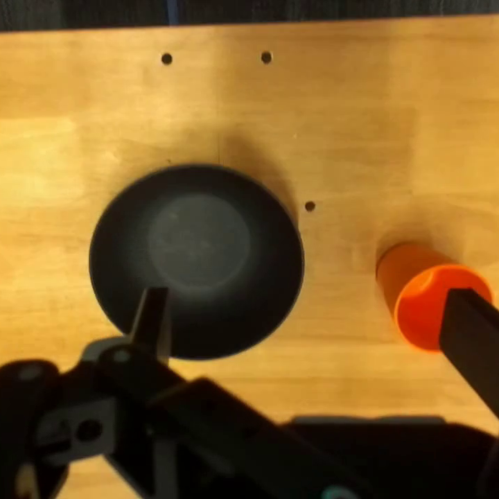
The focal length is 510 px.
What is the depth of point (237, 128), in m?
0.43
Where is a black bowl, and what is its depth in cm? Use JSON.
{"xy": [196, 243], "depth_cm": 46.7}
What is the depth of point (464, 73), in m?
0.41
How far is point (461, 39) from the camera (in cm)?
40.7
